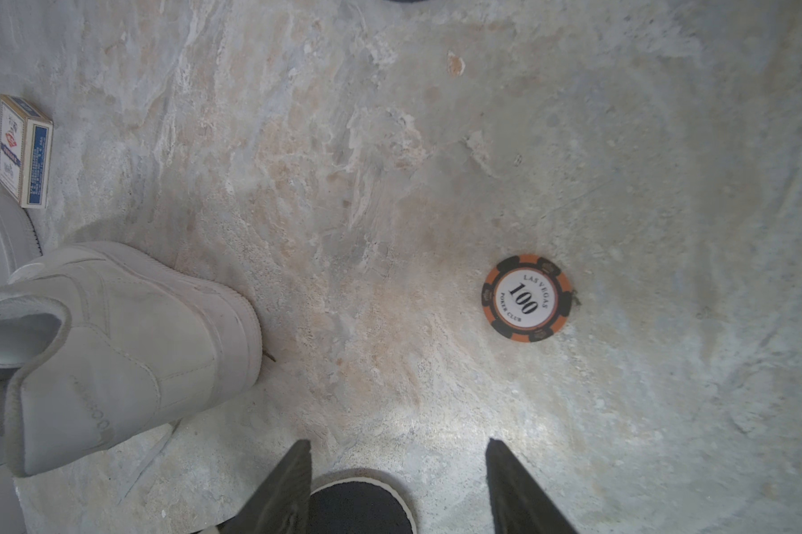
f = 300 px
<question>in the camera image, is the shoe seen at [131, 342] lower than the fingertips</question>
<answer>no</answer>
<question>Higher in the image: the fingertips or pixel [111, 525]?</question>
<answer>the fingertips</answer>
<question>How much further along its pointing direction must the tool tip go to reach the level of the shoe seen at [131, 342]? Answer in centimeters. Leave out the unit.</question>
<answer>6.7</answer>
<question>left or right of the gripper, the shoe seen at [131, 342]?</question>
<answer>left</answer>
